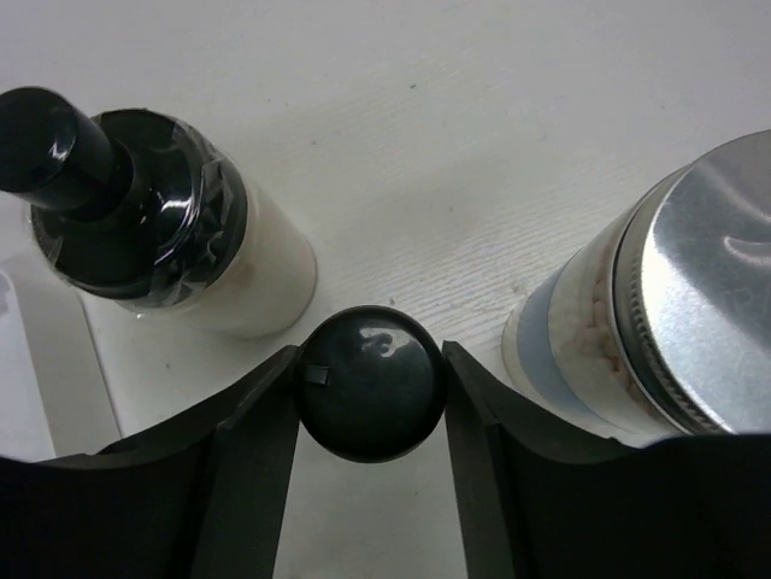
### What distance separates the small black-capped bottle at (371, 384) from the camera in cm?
12.3 centimeters.

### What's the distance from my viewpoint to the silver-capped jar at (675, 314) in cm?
7.7 centimeters.

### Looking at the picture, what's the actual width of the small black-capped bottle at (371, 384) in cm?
4.0 centimeters.

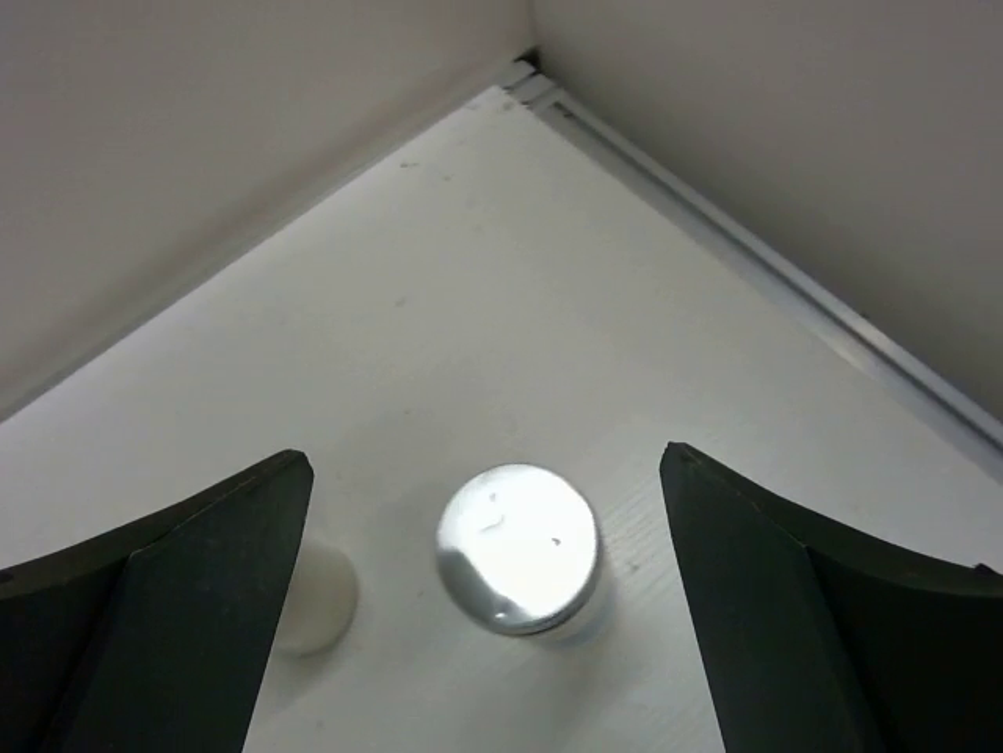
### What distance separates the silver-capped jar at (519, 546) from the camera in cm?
21.1 centimeters.

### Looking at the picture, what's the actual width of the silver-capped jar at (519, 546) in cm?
5.9 centimeters.

